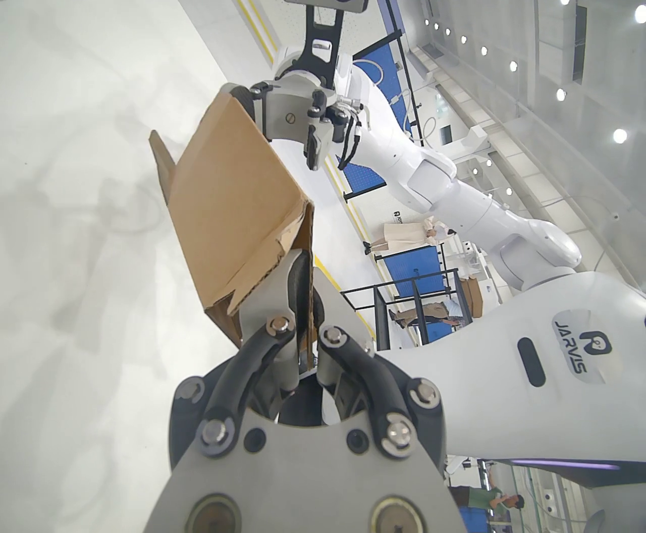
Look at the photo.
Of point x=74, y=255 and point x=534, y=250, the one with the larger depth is point x=534, y=250.
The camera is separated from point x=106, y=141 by 10.1 inches.
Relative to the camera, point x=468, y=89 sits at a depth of 189.6 inches.
